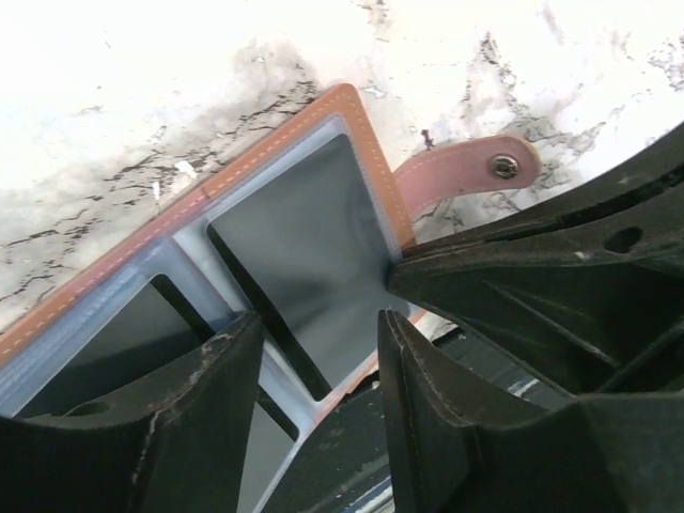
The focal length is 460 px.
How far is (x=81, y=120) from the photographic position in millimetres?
108

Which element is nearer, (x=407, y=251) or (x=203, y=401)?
(x=203, y=401)

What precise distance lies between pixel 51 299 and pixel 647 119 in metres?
0.334

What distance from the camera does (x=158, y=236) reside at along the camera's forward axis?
0.400ft

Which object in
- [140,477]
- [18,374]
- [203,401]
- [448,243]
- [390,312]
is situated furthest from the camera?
[448,243]

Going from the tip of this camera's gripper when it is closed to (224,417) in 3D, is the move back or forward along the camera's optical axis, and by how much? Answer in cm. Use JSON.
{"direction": "back", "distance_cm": 4.5}

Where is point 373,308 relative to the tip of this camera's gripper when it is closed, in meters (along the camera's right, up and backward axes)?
(0.019, 0.001, -0.029)

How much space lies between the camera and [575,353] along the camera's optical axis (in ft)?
0.509

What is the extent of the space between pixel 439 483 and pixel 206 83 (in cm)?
10.9

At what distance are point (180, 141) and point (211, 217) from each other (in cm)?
2.2

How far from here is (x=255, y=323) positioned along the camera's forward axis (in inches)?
5.48

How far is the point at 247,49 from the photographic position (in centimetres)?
12.7

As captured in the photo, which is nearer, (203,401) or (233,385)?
(203,401)

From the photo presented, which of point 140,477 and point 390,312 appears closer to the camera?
point 140,477

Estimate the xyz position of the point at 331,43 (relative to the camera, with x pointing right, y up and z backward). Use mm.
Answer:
(-3, 66, -143)

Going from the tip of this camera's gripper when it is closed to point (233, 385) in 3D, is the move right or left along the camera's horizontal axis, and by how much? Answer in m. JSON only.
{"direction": "left", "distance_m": 0.020}

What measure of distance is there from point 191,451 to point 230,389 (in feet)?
0.096

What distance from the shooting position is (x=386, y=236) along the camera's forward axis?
17.0 cm

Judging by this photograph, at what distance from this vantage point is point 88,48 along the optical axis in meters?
0.105

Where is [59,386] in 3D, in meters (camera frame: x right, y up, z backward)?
(-0.072, -0.033, -0.117)

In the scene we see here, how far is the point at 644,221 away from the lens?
119mm

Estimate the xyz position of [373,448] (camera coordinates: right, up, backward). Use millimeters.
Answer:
(15, -89, -213)

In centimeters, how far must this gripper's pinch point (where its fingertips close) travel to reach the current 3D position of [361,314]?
3.1

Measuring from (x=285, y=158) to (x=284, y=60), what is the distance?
0.092 feet

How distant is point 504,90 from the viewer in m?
0.199

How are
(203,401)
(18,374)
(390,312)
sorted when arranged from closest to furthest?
(203,401) < (18,374) < (390,312)

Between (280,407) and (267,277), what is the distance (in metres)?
0.050
